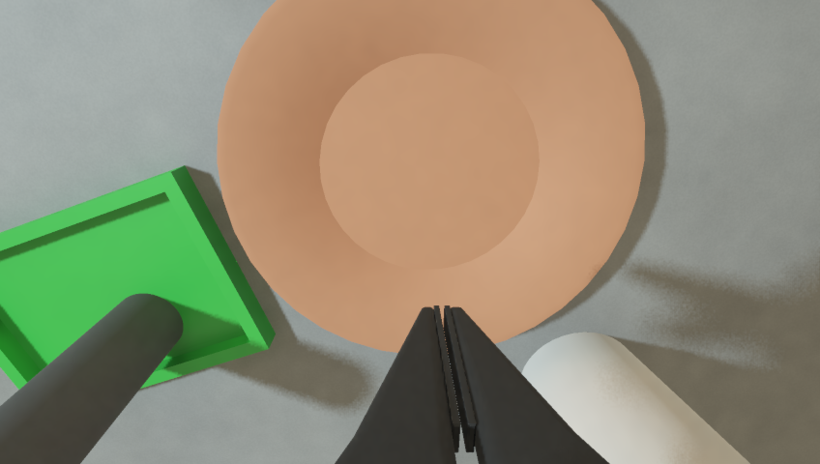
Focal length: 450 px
**Question:** Is the tray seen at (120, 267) less than 9 inches from where the fingers end? Reply YES or NO.
**Answer:** YES

**Question:** How much farther forward along the gripper's pointing direction is the plate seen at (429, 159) than the fingertips? Roughly is fine. Say it as you would aloud.
**Answer:** three inches

**Question:** Tell me the sideways distance I'd have to cover to line up with the cylinder. Roughly is fine. Say it as you would aloud.
**Answer:** four inches to the left

